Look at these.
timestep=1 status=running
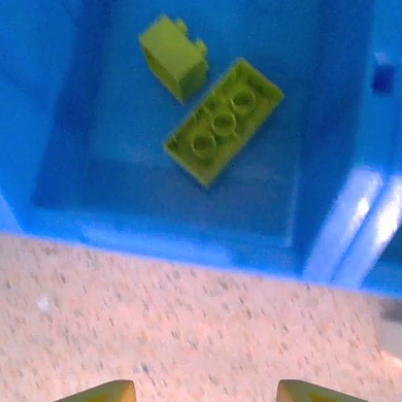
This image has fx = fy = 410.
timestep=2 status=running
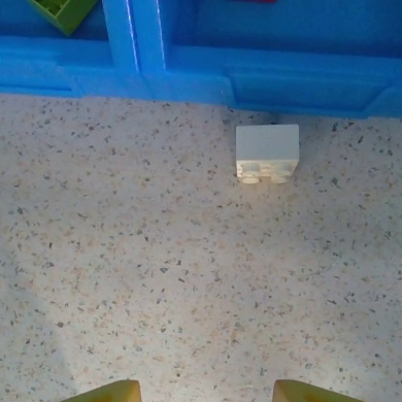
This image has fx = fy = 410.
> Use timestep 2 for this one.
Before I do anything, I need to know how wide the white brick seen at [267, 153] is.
3.1 cm
